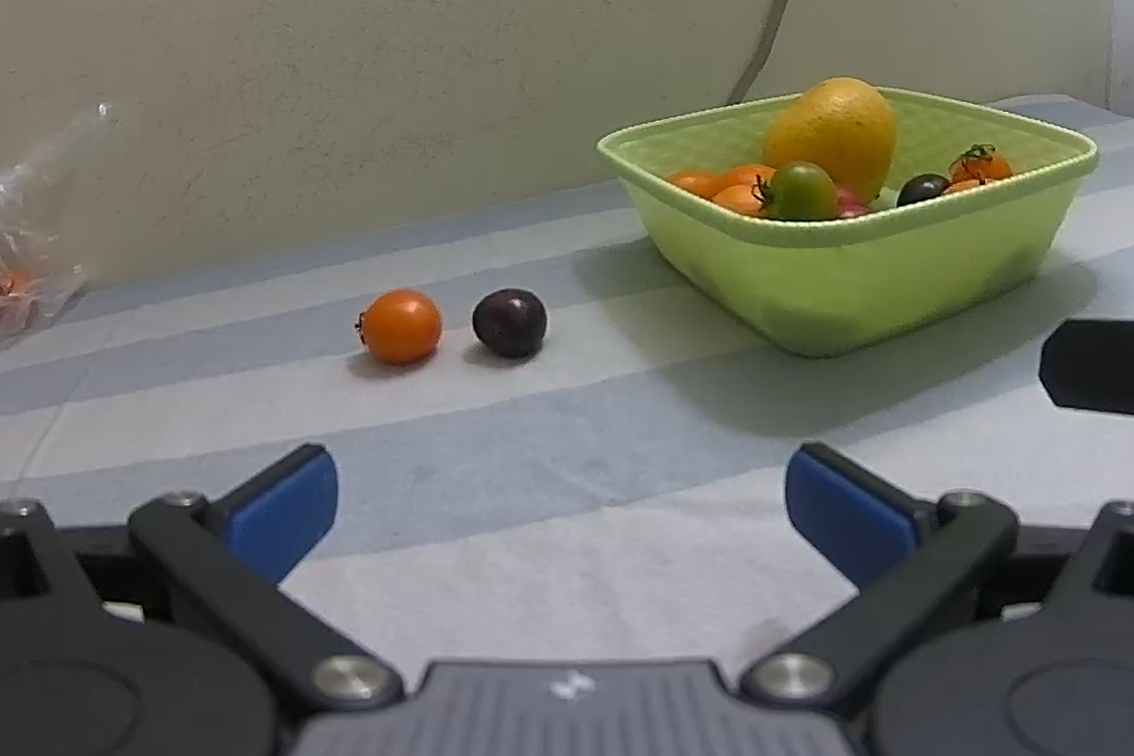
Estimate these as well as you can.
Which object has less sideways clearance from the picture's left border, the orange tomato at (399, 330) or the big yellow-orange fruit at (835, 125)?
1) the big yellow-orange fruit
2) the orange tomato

2

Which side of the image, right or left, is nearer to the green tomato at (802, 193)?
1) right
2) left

1

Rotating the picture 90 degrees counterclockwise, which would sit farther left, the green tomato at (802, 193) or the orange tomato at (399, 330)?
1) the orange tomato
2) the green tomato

2

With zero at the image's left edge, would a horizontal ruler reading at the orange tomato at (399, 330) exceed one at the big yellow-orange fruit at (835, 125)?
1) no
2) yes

1

